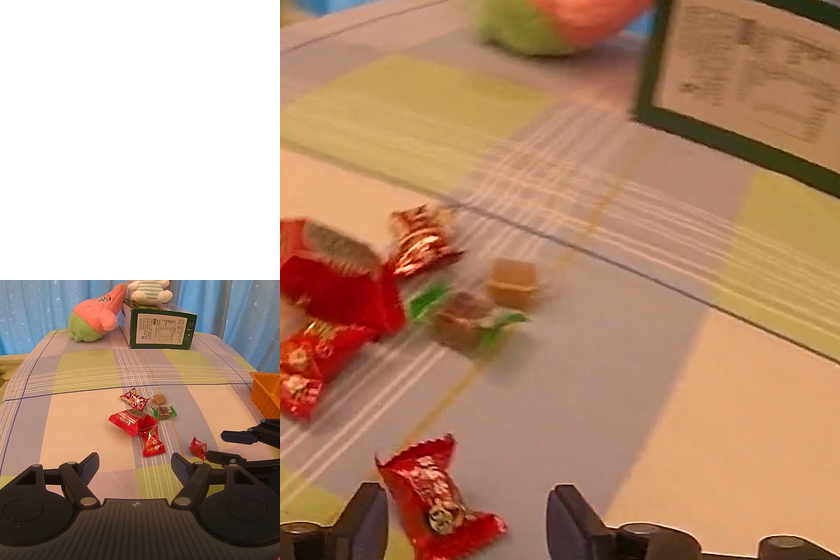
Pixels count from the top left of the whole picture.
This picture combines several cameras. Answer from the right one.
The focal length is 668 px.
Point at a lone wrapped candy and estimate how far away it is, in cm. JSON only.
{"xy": [436, 511], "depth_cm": 19.3}
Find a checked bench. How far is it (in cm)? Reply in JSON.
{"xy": [777, 367], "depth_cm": 27.2}
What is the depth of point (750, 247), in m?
0.338
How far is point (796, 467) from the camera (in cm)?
23.1
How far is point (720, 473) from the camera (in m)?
0.229
